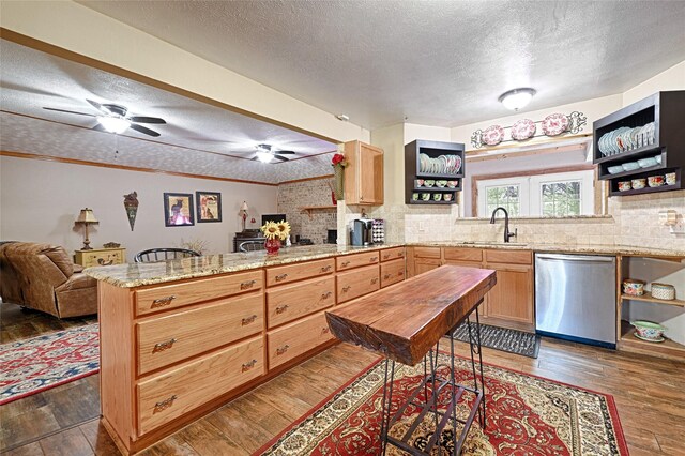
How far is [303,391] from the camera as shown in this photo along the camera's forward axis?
2.10m

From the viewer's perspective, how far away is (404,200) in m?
4.03

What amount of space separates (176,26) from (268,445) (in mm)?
2748

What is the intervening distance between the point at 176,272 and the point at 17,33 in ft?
4.98

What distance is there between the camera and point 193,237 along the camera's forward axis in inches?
286

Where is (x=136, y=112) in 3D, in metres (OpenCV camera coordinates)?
(-2.82, -1.57, 3.93)

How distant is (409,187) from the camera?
3.96 meters

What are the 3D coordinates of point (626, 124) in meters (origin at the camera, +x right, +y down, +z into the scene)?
(2.87, -1.04, 2.91)

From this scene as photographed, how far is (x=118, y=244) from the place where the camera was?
603 centimetres

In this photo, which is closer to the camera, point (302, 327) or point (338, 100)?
point (302, 327)

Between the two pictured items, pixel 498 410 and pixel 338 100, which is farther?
pixel 338 100

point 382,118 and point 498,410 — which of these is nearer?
point 498,410

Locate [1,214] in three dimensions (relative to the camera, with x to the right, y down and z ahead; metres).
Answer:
(-5.83, -0.23, 4.91)

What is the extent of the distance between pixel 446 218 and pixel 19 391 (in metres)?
4.68

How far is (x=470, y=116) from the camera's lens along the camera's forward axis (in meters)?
3.80

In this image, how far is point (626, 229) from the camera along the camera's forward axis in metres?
3.12

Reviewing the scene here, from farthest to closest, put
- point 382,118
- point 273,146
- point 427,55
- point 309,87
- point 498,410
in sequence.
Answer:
point 273,146 → point 382,118 → point 309,87 → point 427,55 → point 498,410

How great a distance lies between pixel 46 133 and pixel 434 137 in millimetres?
6068

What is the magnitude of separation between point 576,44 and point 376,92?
1703 millimetres

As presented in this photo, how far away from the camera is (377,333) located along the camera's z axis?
102cm

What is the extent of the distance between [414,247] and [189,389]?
293cm

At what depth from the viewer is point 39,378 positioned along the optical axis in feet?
7.72

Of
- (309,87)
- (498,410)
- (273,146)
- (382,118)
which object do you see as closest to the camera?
(498,410)
